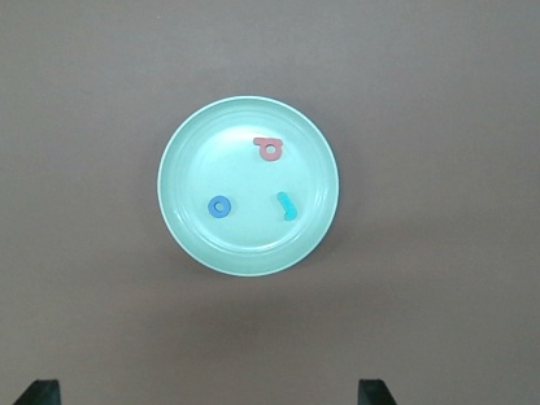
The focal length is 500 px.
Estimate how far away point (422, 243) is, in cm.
57.4
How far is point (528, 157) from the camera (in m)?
0.56
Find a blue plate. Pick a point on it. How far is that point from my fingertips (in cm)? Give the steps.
Where the fingertips would meet: pixel (211, 390), depth ~ 16.4 cm
Blue plate: pixel (248, 182), depth ~ 56.8 cm
Ahead = object depth - fingertip depth = 56.8 - 16.4 = 40.4 cm
Right of the fingertips ~ 1.7 cm
Down from the fingertips ~ -8.3 cm
Distance = sqrt(ahead**2 + right**2 + down**2) = sqrt(40.4**2 + 1.7**2 + (-8.3)**2) = 41.3 cm
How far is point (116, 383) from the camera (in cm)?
60.8
